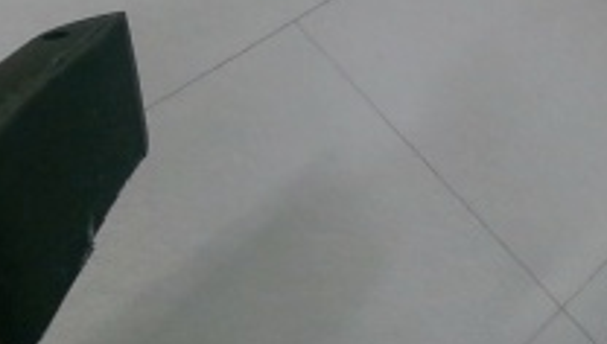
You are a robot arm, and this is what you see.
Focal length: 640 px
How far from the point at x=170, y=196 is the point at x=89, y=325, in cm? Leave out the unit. 3.0
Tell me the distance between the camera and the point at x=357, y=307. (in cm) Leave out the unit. 13.3
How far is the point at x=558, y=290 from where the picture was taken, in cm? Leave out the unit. 13.5
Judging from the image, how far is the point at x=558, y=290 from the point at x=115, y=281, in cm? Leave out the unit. 9.3
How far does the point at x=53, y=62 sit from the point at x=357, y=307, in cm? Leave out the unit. 8.0
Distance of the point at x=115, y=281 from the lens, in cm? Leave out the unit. 13.5
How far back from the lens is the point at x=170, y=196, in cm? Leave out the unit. 14.2
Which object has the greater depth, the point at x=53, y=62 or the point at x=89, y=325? point at x=89, y=325
